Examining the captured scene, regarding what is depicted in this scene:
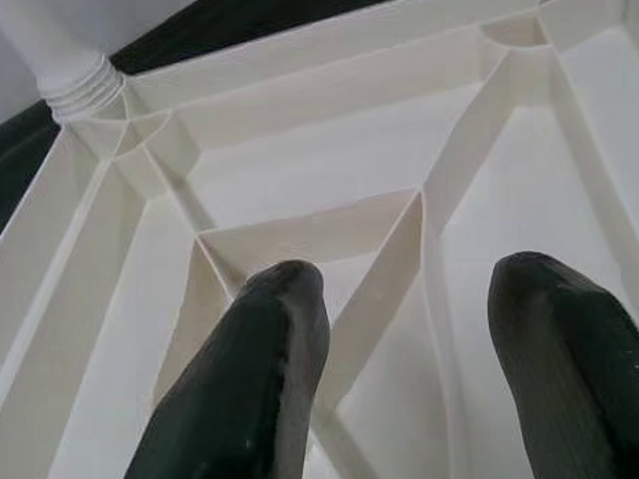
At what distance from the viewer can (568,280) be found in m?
0.076

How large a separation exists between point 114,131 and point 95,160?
0.066 feet

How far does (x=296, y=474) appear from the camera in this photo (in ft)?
0.241

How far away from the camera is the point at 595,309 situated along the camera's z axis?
0.069 m

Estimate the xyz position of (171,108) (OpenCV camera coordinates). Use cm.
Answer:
(-7.5, -6.7, 29.3)

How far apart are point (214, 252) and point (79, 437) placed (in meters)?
0.082

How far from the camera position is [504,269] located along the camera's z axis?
9.1 cm

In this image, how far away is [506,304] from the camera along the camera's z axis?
8.9 cm

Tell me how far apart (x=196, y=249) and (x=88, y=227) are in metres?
0.068

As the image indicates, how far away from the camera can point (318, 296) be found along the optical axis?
3.62 inches

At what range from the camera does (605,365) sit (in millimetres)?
62

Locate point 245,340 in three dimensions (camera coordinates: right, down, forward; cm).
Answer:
(-0.9, 1.2, 6.9)

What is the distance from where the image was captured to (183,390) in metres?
0.066

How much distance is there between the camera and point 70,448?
0.207 meters

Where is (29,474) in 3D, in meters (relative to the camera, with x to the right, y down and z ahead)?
(-0.098, 0.080, 0.199)

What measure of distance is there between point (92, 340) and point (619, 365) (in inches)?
8.54
